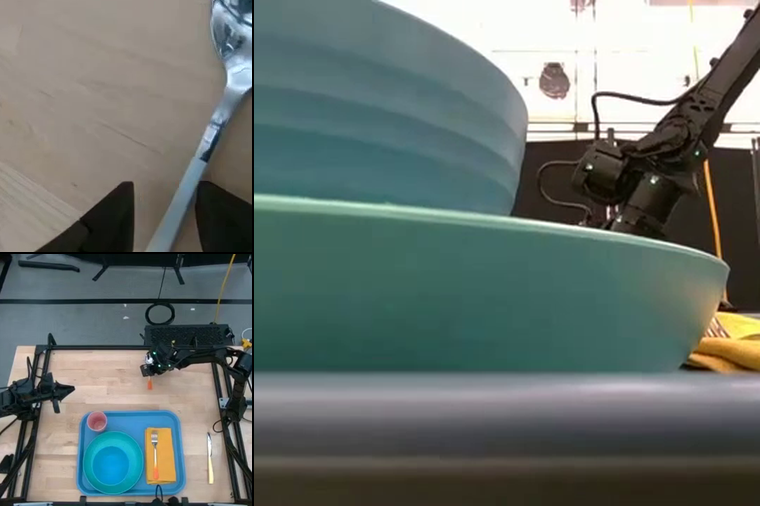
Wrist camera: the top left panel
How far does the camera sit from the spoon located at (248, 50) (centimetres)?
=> 8.1 cm
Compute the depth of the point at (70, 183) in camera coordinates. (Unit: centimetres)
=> 10.6 cm
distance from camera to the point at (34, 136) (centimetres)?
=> 11.2 cm
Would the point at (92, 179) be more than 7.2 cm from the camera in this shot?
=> Yes
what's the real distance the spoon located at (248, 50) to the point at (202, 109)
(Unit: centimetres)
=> 1.9 cm
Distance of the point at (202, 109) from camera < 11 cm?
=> Yes
